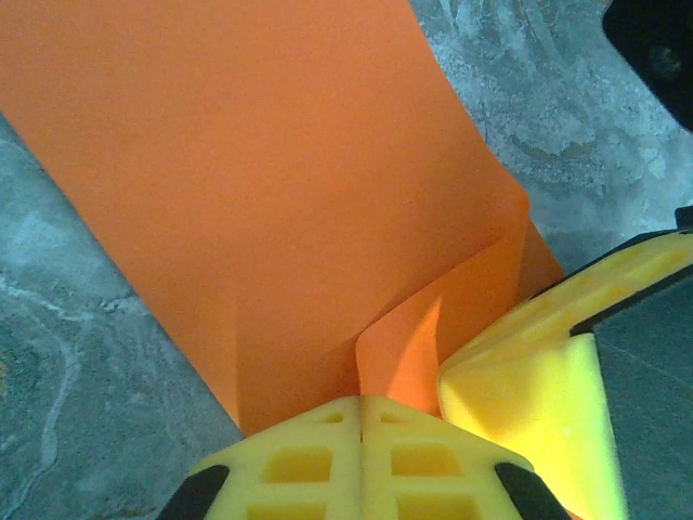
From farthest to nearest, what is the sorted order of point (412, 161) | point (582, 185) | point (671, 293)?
1. point (582, 185)
2. point (412, 161)
3. point (671, 293)

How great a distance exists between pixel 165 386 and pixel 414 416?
0.156 feet

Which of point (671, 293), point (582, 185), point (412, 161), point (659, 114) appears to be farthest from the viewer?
point (659, 114)

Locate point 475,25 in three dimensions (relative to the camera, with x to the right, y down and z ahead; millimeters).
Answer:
(38, -72, 129)

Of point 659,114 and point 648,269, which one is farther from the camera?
point 659,114

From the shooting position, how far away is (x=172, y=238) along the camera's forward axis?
84 millimetres

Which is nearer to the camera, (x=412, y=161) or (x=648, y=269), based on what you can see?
(x=648, y=269)

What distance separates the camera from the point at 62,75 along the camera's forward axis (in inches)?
3.11

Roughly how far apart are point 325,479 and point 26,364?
5.5 centimetres

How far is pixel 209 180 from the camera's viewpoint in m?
0.09

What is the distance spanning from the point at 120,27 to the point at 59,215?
0.04 meters

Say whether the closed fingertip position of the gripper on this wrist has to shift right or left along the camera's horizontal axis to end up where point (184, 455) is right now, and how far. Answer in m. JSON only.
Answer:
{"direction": "left", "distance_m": 0.033}

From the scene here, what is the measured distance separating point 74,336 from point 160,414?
0.02m

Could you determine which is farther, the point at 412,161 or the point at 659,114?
the point at 659,114

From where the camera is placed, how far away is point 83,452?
0.07m

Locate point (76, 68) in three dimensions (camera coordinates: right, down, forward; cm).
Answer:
(-5.2, -3.7, 8.0)

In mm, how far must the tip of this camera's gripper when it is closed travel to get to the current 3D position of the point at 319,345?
18

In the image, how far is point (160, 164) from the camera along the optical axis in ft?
0.28

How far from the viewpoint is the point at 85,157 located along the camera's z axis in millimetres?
79

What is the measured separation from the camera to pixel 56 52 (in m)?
0.08

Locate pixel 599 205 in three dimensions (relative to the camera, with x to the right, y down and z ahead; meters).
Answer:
(0.084, -0.019, 0.143)

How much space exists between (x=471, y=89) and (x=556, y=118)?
35mm

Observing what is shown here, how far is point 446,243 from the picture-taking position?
0.11 meters

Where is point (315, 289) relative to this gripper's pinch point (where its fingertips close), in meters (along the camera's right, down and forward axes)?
(-0.009, -0.029, 0.002)

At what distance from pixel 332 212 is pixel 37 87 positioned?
0.06 m

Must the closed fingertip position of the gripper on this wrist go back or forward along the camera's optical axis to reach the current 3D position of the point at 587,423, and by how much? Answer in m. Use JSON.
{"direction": "back", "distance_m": 0.022}

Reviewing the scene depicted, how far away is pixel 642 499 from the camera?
6.9cm
